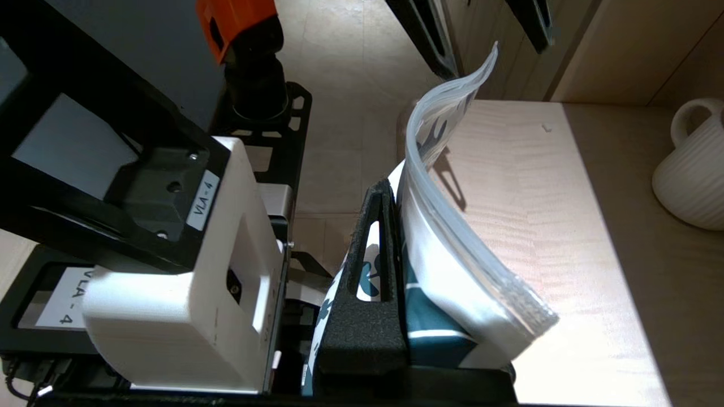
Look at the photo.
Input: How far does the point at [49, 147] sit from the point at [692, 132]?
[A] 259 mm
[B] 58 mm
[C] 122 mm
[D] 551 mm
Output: D
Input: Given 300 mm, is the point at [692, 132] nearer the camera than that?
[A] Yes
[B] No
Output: B
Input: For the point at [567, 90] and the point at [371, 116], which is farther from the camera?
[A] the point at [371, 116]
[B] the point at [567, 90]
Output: A
